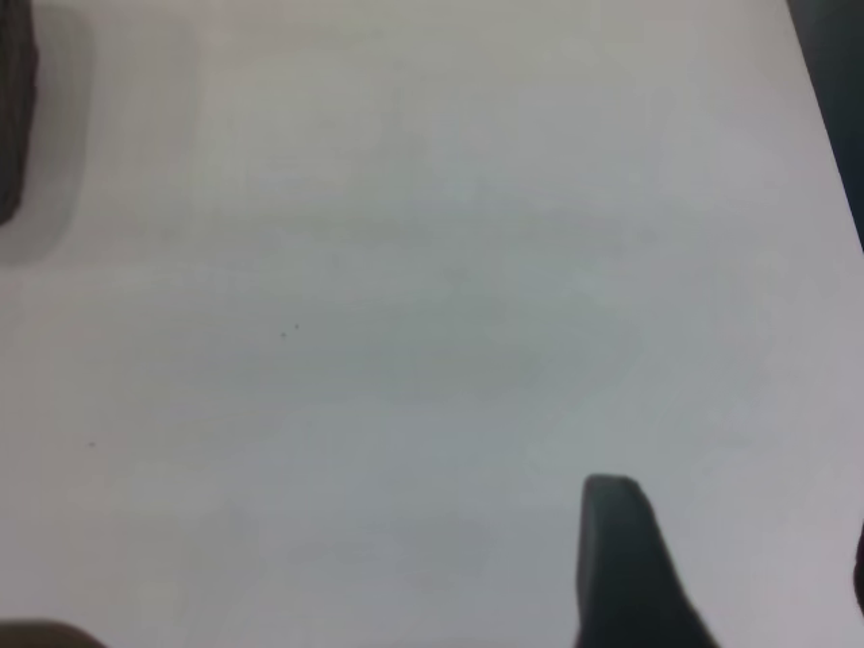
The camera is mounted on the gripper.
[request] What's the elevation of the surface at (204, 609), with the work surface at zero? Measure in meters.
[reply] Relative to the work surface, the height of the surface at (204, 609) is 0.000 metres.
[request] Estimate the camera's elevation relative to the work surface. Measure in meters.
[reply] The camera is 0.422 metres above the work surface.
